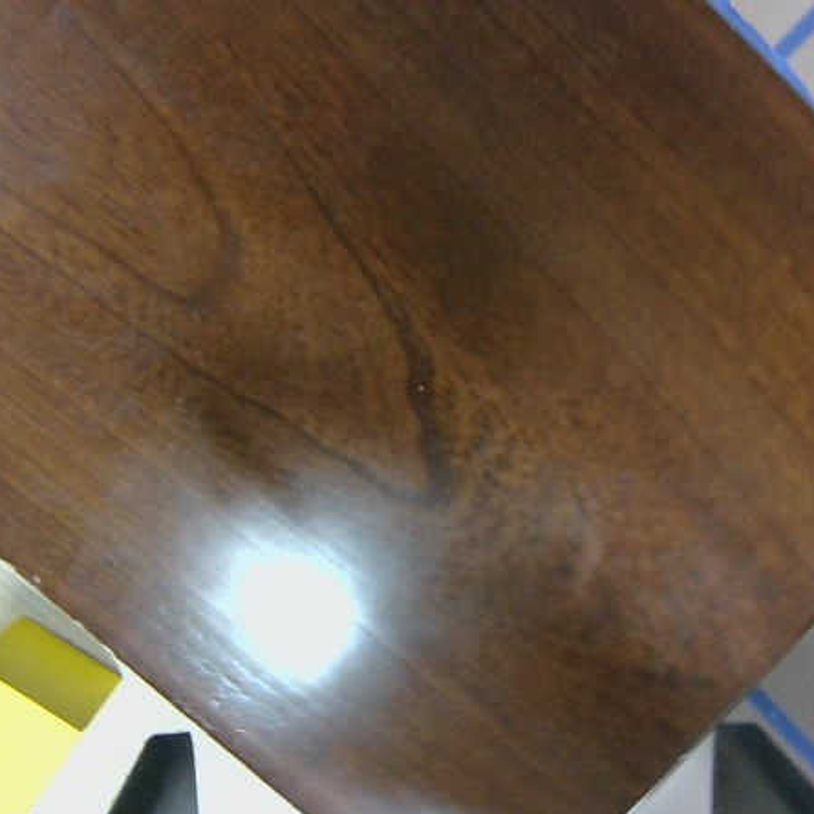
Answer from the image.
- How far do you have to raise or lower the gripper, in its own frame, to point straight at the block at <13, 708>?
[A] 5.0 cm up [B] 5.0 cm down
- [B]
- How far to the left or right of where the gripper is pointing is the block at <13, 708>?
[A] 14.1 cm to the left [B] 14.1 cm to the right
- [A]
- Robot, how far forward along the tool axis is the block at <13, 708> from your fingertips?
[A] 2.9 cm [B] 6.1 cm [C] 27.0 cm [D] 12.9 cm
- [D]
